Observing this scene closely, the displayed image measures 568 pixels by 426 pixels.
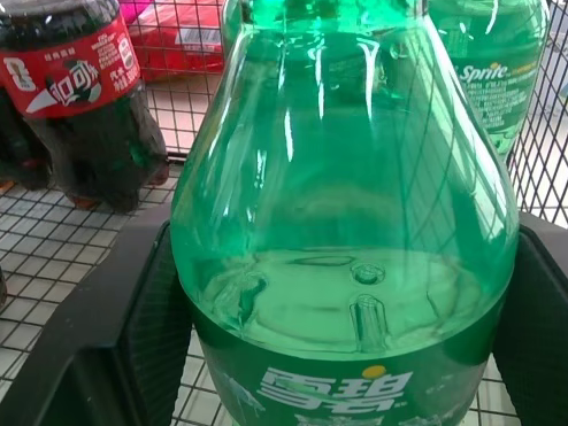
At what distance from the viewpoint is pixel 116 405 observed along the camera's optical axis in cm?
6.3

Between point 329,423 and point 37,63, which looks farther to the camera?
point 37,63

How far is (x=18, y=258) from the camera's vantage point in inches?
10.39

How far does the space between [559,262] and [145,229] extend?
0.213ft

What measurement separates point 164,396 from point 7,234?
0.26 metres

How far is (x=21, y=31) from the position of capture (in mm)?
199

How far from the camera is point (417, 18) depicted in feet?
0.21

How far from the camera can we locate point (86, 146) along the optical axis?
24.0 cm

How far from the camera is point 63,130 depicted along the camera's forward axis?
229 mm

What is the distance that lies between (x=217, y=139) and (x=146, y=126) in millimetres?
214

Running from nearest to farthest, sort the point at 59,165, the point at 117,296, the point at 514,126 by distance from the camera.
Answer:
the point at 117,296 → the point at 514,126 → the point at 59,165

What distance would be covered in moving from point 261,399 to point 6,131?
257 mm

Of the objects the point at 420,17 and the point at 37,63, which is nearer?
the point at 420,17

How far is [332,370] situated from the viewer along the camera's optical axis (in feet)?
0.21

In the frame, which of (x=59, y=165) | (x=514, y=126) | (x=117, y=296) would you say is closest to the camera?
(x=117, y=296)

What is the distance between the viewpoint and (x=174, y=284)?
7.4 cm

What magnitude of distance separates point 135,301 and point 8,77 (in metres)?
0.20

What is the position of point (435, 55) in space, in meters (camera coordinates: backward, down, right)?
(-0.066, -0.024, 0.023)

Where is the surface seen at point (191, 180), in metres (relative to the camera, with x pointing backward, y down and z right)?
(-0.069, -0.005, -0.014)

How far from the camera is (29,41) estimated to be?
20.1cm

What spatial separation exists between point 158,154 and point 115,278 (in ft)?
0.73

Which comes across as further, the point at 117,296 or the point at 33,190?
the point at 33,190

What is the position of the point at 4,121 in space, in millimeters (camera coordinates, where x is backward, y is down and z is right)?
(-257, -53, -160)
